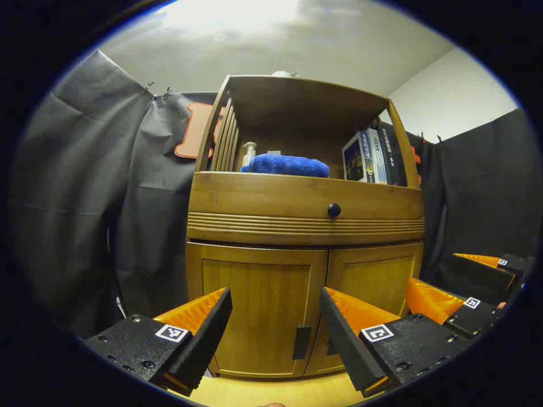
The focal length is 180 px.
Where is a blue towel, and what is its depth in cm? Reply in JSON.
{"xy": [268, 163], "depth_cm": 36.3}
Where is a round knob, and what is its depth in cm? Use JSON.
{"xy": [334, 208], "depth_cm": 31.4}
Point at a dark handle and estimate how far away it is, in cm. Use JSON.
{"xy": [303, 329], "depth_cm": 27.2}
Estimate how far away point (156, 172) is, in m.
0.596
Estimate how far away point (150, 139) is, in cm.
57.4
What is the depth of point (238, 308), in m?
0.292
